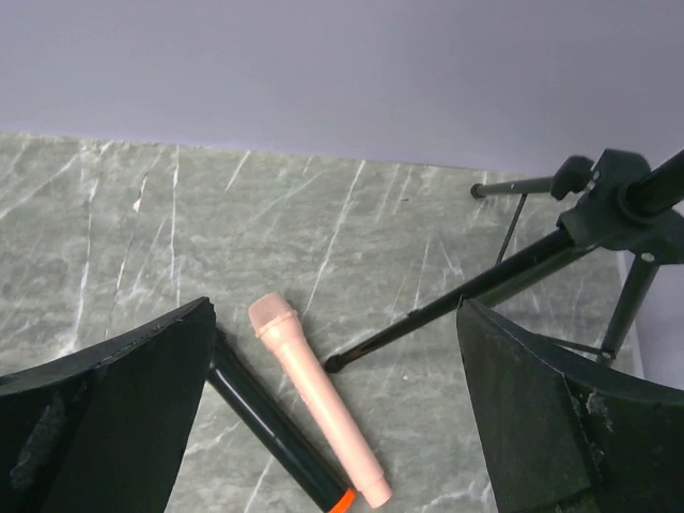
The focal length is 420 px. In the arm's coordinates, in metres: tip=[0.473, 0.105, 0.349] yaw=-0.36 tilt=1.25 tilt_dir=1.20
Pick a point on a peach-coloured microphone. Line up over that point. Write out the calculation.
Peach-coloured microphone: pixel (274, 320)
Spot straight below the gripper: (337, 382)
Offset right in the image ≈ -0.065 m
Offset up in the image ≈ 0.056 m
Image right, in the arm's axes = (cos(yaw), sin(yaw)) = (cos(-0.36), sin(-0.36)) = (0.936, -0.352)
Image up, in the arm's axes = (-sin(yaw), cos(yaw)) = (0.352, 0.936)
Move = offset right · image right + offset up · image up = -0.065 · (0.936, -0.352) + 0.056 · (0.352, 0.936) = (-0.041, 0.075) m
Target = tip + move = (0.473, 0.105) + (-0.041, 0.075) = (0.432, 0.180) m
Distance to move = √((-0.041)² + 0.075²) = 0.085 m
Lined up to begin with (within 0.02 m)? 0.085 ≥ 0.02, so no
